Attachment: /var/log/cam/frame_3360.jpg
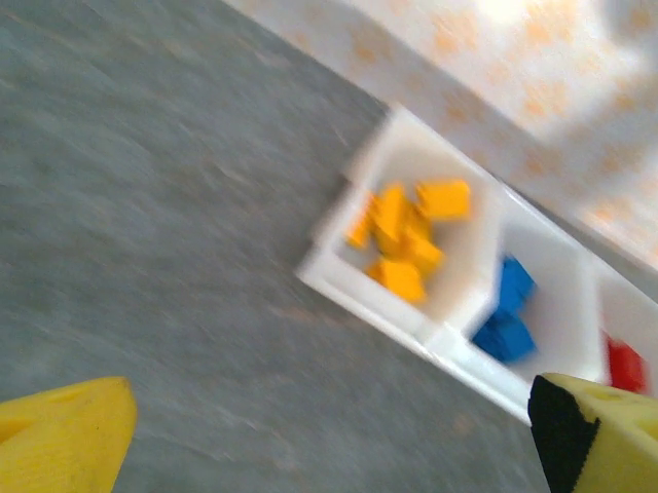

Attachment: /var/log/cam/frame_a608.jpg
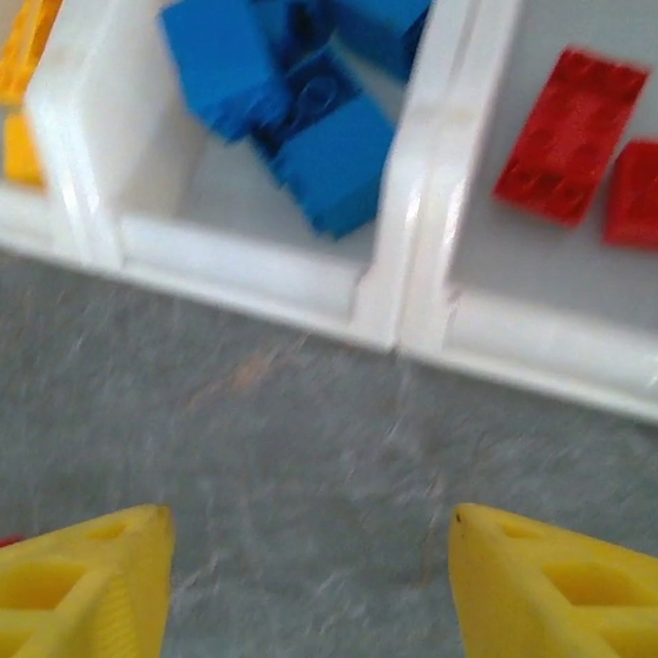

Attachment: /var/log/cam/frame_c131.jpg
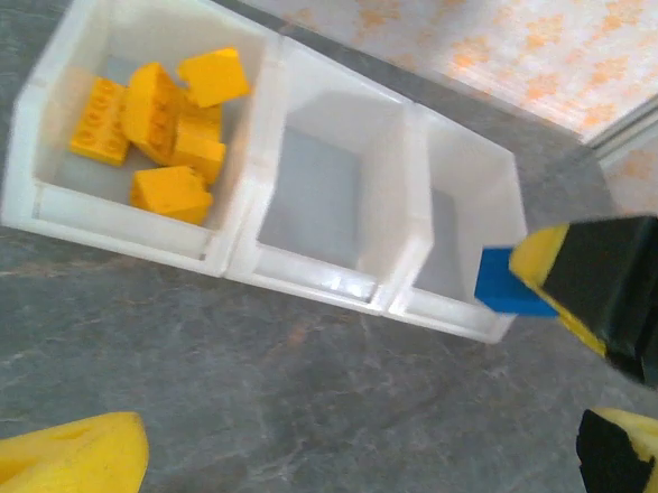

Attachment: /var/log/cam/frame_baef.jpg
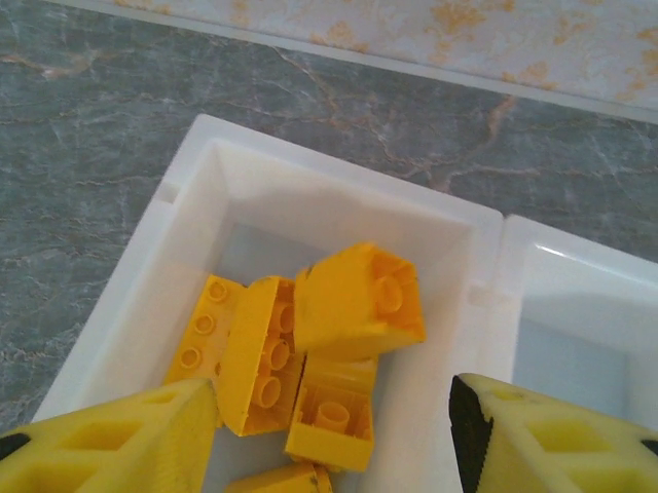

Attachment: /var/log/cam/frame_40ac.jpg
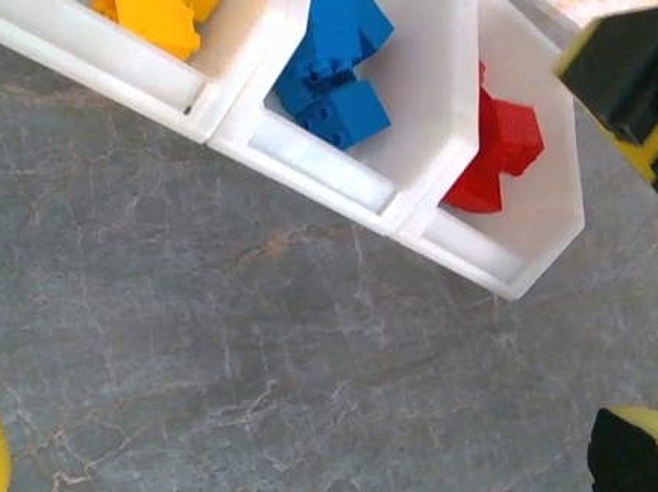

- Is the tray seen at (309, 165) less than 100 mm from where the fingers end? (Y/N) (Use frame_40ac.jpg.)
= N
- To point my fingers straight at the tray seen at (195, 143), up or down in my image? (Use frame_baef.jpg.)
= up
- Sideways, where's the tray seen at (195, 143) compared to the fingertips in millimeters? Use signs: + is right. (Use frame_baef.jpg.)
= -49
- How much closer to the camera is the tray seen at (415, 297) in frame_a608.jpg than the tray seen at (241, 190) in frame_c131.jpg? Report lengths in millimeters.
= 98
